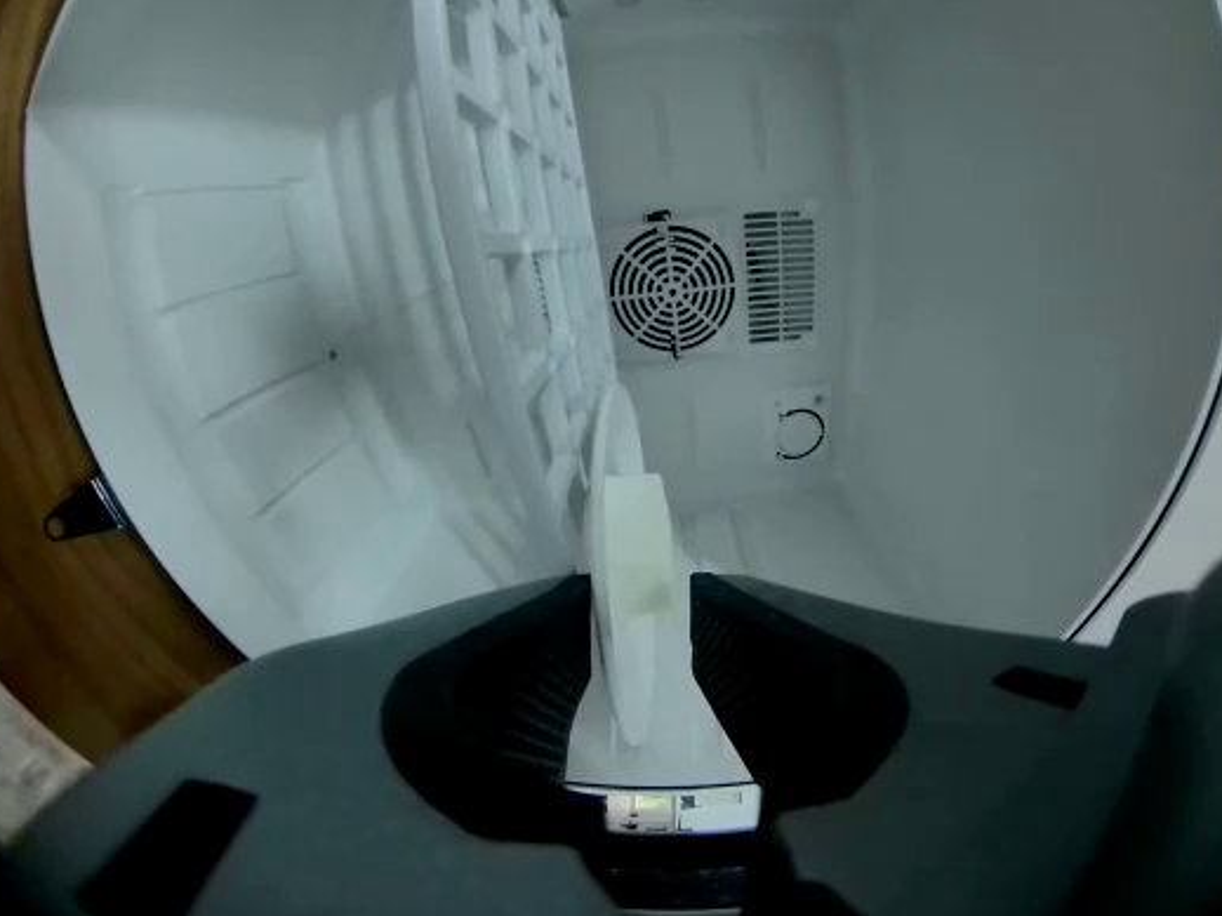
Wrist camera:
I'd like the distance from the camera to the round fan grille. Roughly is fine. Roughly 23 cm
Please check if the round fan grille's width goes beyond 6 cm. Yes
